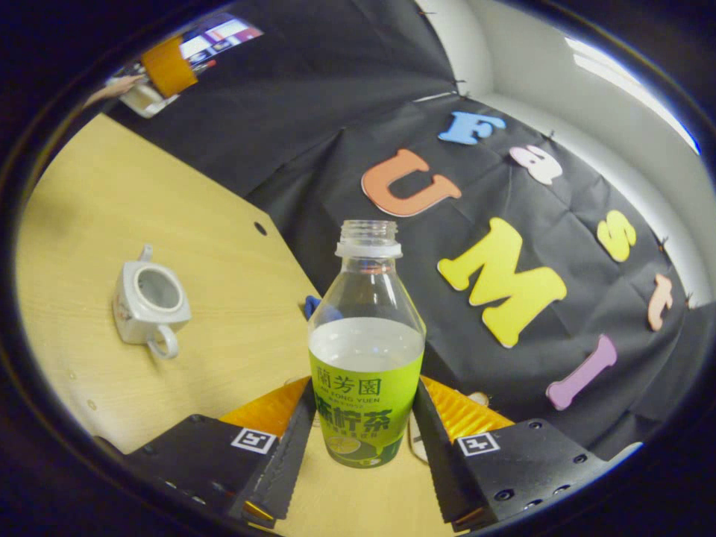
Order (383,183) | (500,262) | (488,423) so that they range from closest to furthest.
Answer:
(488,423), (500,262), (383,183)

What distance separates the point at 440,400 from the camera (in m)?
0.10

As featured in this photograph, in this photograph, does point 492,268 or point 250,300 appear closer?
point 250,300

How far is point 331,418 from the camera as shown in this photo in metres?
0.11

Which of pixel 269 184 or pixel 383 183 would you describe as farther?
pixel 269 184

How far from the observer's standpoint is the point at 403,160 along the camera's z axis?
0.86m

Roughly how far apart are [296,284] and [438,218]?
1.663 ft

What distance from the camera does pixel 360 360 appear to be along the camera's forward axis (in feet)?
0.33

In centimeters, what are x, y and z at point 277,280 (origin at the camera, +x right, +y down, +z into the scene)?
(-19.1, 3.0, 53.9)

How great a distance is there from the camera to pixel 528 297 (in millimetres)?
572

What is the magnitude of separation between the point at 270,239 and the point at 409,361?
27.56 inches

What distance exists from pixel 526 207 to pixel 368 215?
58.2 cm

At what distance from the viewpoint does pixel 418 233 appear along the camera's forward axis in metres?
0.74

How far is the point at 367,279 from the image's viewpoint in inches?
4.46

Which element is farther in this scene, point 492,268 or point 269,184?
point 269,184

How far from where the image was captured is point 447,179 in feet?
2.60

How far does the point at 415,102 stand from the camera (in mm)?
981

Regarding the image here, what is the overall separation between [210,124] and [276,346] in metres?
0.80

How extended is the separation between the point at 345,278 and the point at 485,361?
62.7 centimetres

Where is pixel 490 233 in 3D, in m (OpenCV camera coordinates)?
(0.425, -0.130, 0.677)

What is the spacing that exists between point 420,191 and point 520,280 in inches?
19.16

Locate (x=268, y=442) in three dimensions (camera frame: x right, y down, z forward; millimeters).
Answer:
(-35, 74, 61)

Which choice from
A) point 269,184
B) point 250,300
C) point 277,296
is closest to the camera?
point 250,300
